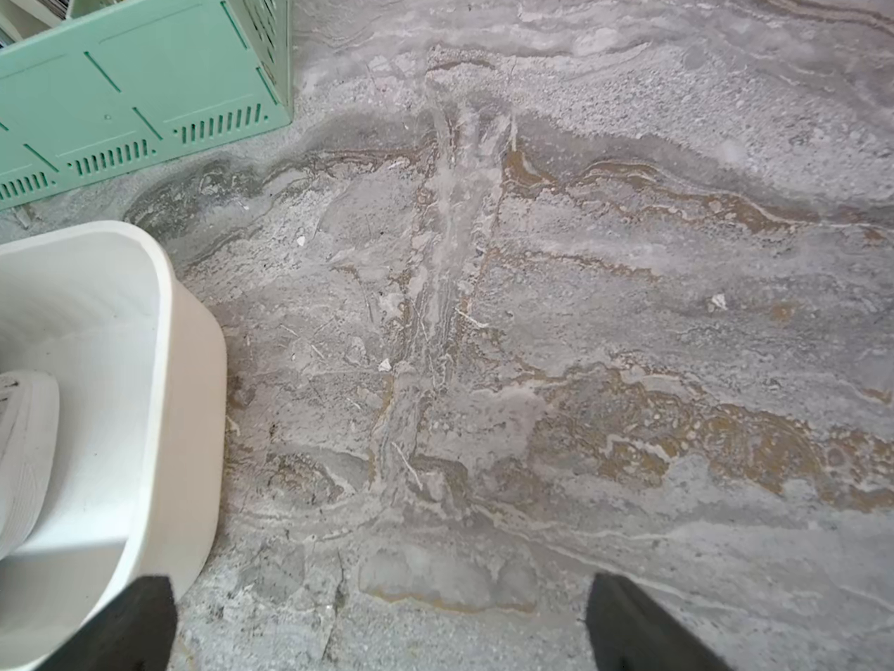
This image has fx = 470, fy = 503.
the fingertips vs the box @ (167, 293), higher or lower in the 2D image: lower
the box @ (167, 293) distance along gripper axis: 11 centimetres
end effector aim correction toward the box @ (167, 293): left: 9 centimetres, then up: 2 centimetres
